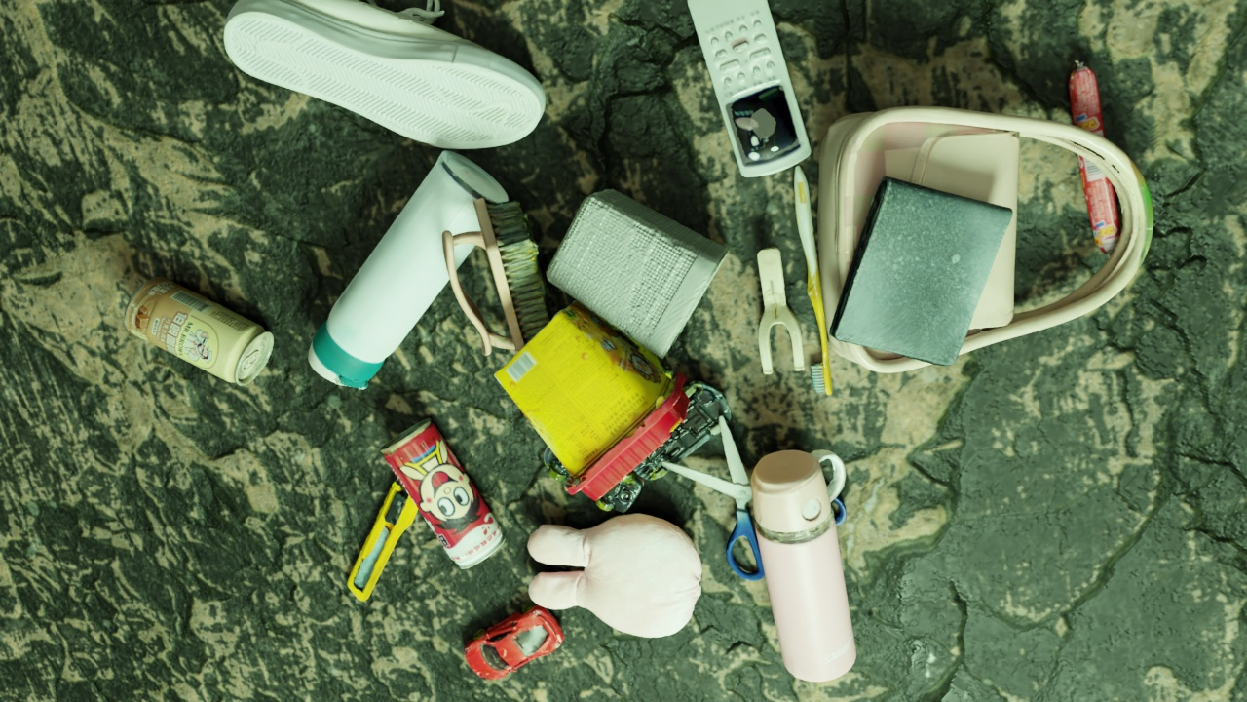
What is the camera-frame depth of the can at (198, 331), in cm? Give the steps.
Edge pixels: (131, 299), (265, 366)
Real size parallel to the image plane ≈ 13.6 cm
Size in pixels = √((265 − 131)² + (366 − 299)²) = 150 px
Focal length ≈ 890 px
Depth = focal length × real size / size in pixels = 890 × 13.6 / 150 = 80.7 cm
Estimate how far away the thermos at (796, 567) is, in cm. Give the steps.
Edge pixels: (795, 450), (810, 681)
Real size parallel to the image plane ≈ 19.5 cm
Size in pixels = √((810 − 795)² + (681 − 450)²) = 231 px
Depth = focal length × real size / size in pixels = 890 × 19.5 / 231 = 75.1 cm
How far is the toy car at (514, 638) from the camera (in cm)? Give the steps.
Edge pixels: (469, 665), (557, 620)
Real size parallel to the image plane ≈ 9.6 cm
Size in pixels = √((557 − 469)² + (665 − 620)²) = 99 px
Depth = focal length × real size / size in pixels = 890 × 9.6 / 99 = 86.3 cm
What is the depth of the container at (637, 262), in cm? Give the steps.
Edge pixels: (566, 232), (698, 304)
Real size parallel to the image plane ≈ 12.0 cm
Size in pixels = √((698 − 566)² + (304 − 232)²) = 150 px
Depth = focal length × real size / size in pixels = 890 × 12.0 / 150 = 71.2 cm
